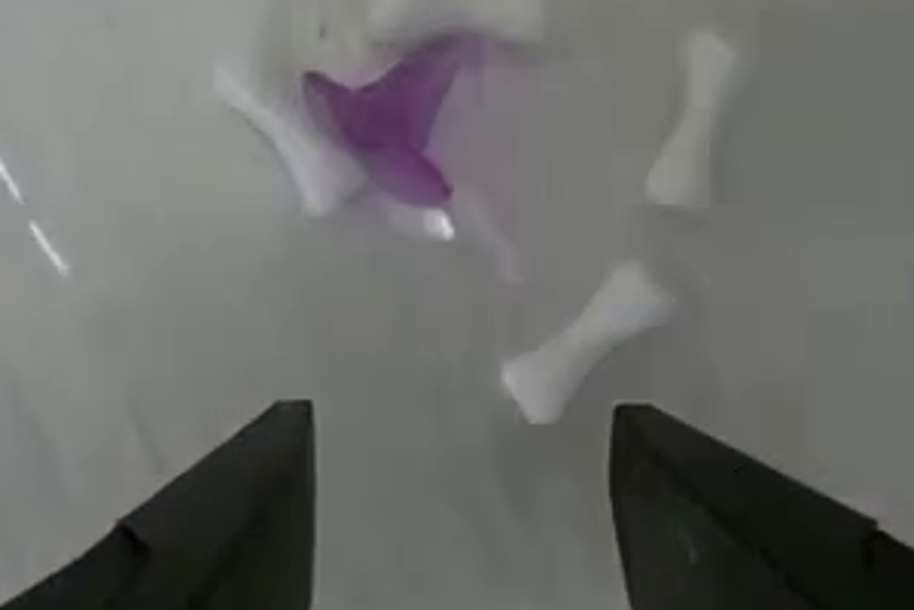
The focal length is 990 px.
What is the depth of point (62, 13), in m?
0.14
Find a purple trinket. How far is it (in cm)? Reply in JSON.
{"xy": [394, 120], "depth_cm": 13.5}
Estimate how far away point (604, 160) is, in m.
0.14
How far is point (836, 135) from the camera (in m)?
0.14
